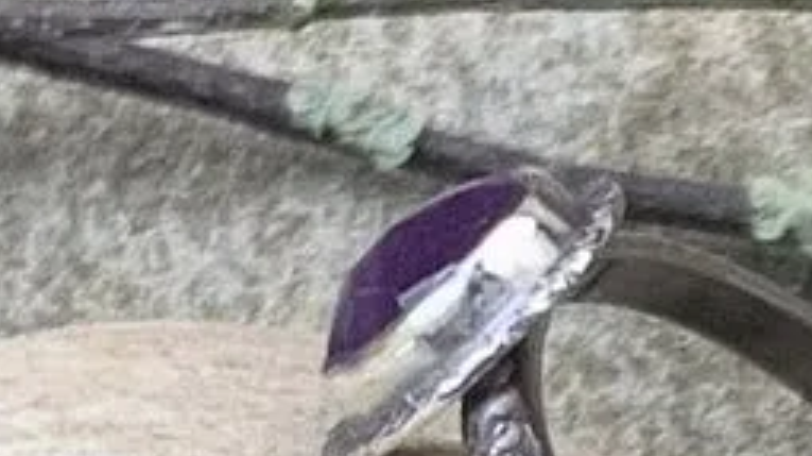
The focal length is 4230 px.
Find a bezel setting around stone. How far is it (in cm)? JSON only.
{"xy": [453, 301], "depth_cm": 15.3}
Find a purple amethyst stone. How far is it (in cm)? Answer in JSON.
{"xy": [415, 263], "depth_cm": 15.6}
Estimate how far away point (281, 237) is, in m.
0.20
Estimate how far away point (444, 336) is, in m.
0.15
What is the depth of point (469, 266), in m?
0.15
